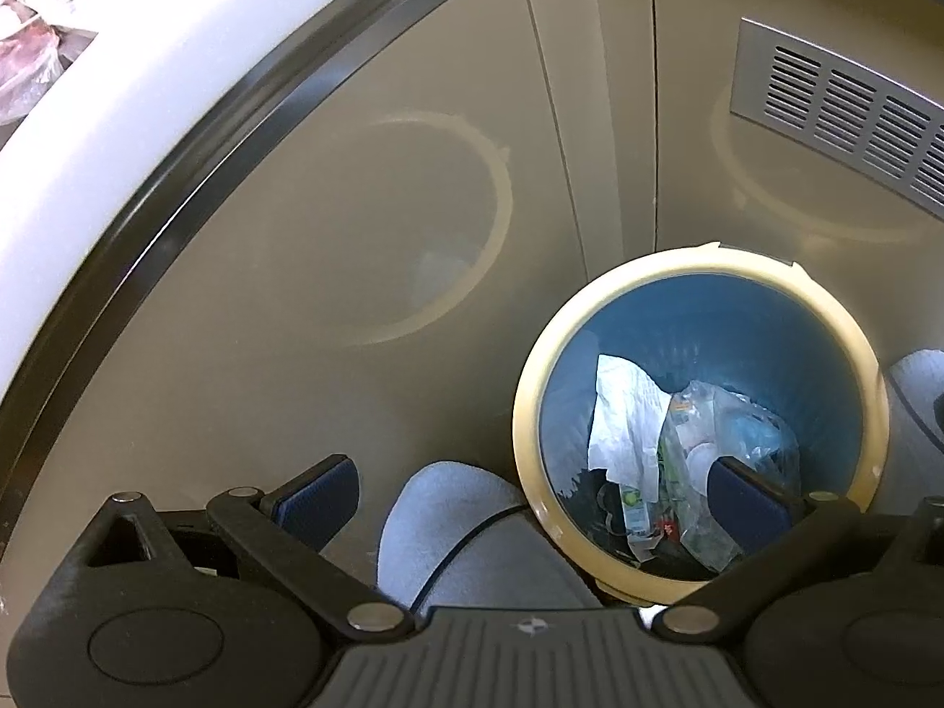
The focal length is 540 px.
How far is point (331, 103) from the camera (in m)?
0.216
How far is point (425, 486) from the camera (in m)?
0.433
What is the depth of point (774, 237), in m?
0.432
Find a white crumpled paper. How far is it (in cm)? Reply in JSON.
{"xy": [624, 419], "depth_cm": 53.4}
